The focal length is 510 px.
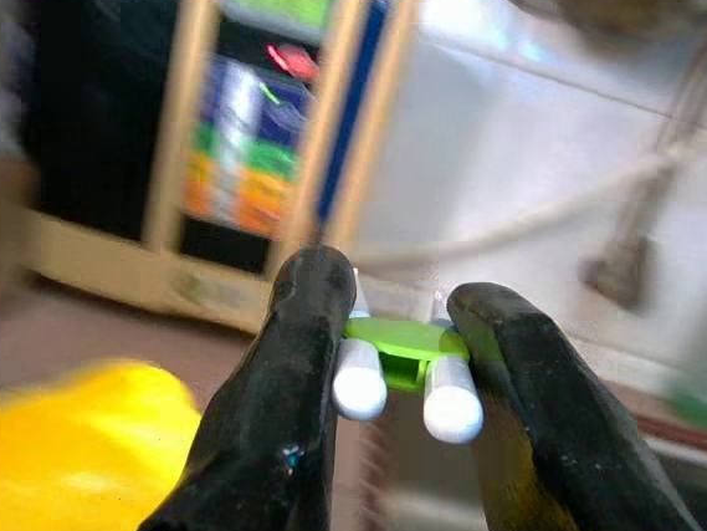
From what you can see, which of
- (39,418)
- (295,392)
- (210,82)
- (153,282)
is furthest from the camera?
(153,282)

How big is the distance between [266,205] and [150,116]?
0.09 meters

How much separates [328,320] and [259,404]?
0.02 m

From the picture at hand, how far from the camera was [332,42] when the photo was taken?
0.30 meters

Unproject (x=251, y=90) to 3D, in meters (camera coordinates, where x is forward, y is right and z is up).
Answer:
(0.312, -0.064, 0.110)

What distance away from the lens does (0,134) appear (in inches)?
11.04

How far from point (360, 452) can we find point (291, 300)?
0.836 feet

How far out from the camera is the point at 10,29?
30.2 centimetres

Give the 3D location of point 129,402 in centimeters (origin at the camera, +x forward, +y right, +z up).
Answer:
(21.4, -9.5, -5.8)

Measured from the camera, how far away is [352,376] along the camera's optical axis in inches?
2.84

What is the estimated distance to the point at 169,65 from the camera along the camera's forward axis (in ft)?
1.01

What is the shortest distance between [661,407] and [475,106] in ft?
1.21

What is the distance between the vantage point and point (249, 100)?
1.028ft

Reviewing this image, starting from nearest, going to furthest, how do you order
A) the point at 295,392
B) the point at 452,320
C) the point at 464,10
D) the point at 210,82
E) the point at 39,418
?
the point at 295,392, the point at 452,320, the point at 39,418, the point at 210,82, the point at 464,10

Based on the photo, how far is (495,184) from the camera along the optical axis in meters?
0.49

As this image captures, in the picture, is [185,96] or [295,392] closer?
[295,392]

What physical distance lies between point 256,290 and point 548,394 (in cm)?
30.4

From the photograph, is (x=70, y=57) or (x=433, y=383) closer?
(x=433, y=383)

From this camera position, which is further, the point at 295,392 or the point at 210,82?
the point at 210,82

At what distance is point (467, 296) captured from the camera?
0.10 meters

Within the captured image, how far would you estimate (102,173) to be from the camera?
328mm

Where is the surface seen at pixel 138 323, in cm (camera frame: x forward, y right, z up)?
(37.0, -15.9, -4.3)

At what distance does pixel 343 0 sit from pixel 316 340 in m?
0.28
